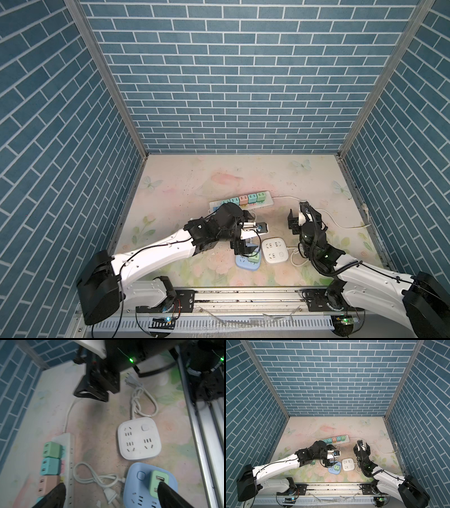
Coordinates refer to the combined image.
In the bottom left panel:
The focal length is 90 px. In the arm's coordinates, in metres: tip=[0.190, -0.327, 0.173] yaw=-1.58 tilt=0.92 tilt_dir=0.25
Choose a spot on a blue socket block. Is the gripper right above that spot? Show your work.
Blue socket block: at (134, 486)
Where the gripper would land: (129, 480)
Gap right in the image ≈ 0.010 m
Gap up in the image ≈ -0.012 m
Image right, in the arm's axes = (cos(yaw), sin(yaw)) = (cos(-1.58), sin(-1.58)) = (-0.009, -1.000)
Image up, in the arm's axes = (-sin(yaw), cos(yaw)) = (1.000, -0.009)
Move = gap right · image right + gap up · image up = 0.010 · (-0.009, -1.000) + (-0.012) · (1.000, -0.009) = (-0.012, -0.010) m
New position = tip + move = (0.190, -0.327) + (-0.012, -0.010) = (0.178, -0.337) m
Length of the move = √((-0.012)² + (-0.010)²) = 0.016 m
Lined up (within 0.02 m)? 0.016 < 0.02, so yes
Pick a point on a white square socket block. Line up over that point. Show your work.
White square socket block: at (139, 438)
Where the gripper would land: (129, 480)
Gap right in the image ≈ 0.033 m
Gap up in the image ≈ 0.086 m
Image right, in the arm's axes = (cos(yaw), sin(yaw)) = (cos(-1.58), sin(-1.58)) = (-0.009, -1.000)
Image up, in the arm's axes = (-sin(yaw), cos(yaw)) = (1.000, -0.009)
Move = gap right · image right + gap up · image up = 0.033 · (-0.009, -1.000) + 0.086 · (1.000, -0.009) = (0.086, -0.034) m
New position = tip + move = (0.190, -0.327) + (0.086, -0.034) = (0.276, -0.361) m
Length of the move = √(0.086² + (-0.034)²) = 0.092 m
Lined up to begin with (within 0.02 m)? 0.092 ≥ 0.02, so no
